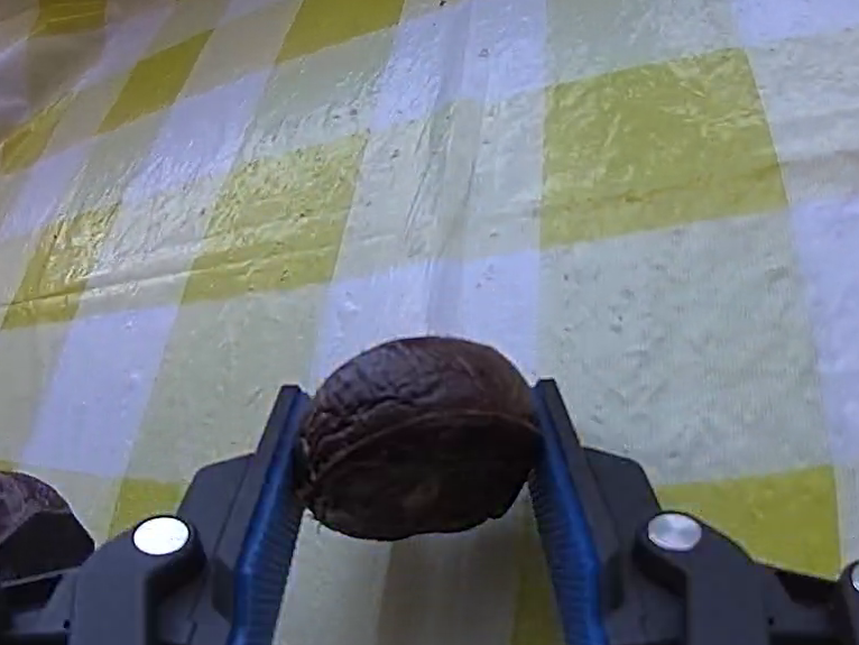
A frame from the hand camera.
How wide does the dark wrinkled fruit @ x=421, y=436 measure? 3.5 cm
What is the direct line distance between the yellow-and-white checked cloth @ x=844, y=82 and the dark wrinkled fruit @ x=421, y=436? 13.1 cm
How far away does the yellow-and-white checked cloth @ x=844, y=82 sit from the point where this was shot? 14.2 cm
